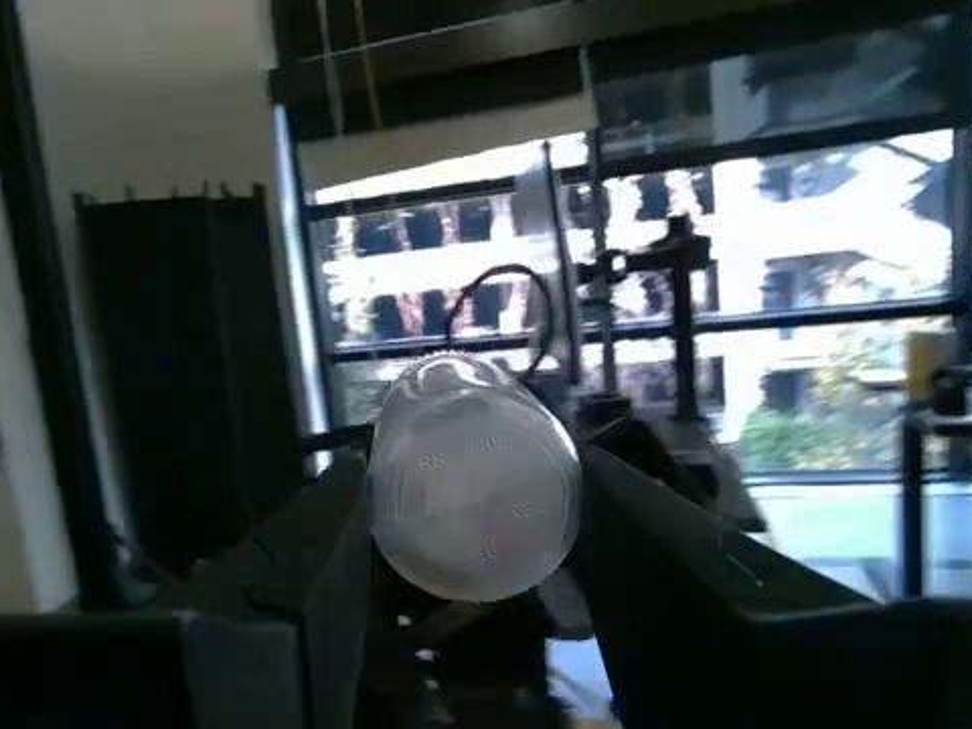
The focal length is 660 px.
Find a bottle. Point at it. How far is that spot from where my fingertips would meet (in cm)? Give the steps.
Where the fingertips would meet: at (476, 475), depth ≈ 10.9 cm
Bottle: at (472, 466), depth ≈ 9.5 cm
Ahead = object depth - fingertip depth = 9.5 - 10.9 = -1.4 cm
Right of the fingertips ≈ -0.2 cm
Down from the fingertips ≈ -0.4 cm
Total distance = √(ahead² + right² + down²) = √((-1.4)² + (-0.2)² + (-0.4)²) = 1.5 cm
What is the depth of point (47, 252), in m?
0.569
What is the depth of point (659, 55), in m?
3.128
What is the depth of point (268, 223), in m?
3.308
